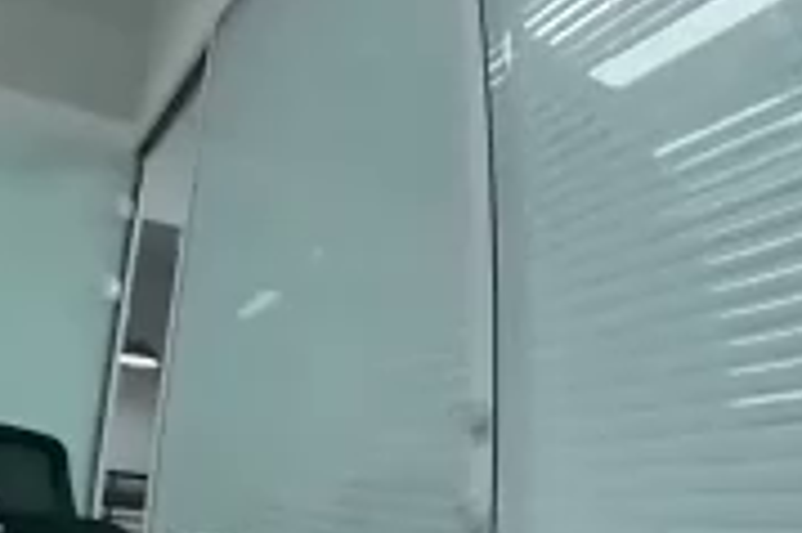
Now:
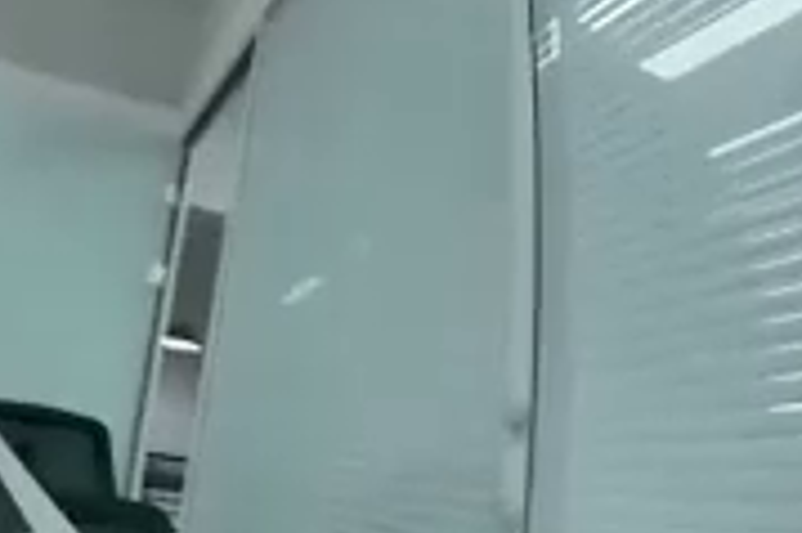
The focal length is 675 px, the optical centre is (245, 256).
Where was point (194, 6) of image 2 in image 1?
[145, 19]
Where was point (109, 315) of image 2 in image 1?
[65, 331]
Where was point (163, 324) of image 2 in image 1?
[120, 340]
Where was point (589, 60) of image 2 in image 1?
[538, 66]
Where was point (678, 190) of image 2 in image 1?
[630, 190]
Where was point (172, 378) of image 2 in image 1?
[130, 394]
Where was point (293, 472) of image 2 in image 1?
[252, 483]
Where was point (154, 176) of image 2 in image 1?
[107, 190]
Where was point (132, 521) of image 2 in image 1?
out of view
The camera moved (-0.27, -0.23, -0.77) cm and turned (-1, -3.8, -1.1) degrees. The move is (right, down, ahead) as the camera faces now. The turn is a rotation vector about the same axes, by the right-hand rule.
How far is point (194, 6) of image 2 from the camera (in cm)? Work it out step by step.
Match in image 1: (145, 19)
Lens distortion: too large to triangulate
Estimated depth ≈ 304.8 cm
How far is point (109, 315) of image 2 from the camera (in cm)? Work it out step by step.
Match in image 1: (65, 331)
Lens distortion: small
Without the rotation = (65, 331) rotated by (1, 3.8, 1.1) degrees = (111, 315)
Parallax in x = 111 − 109 = 2 px, too small to triangulate
Estimated depth ≈ 256.5 cm
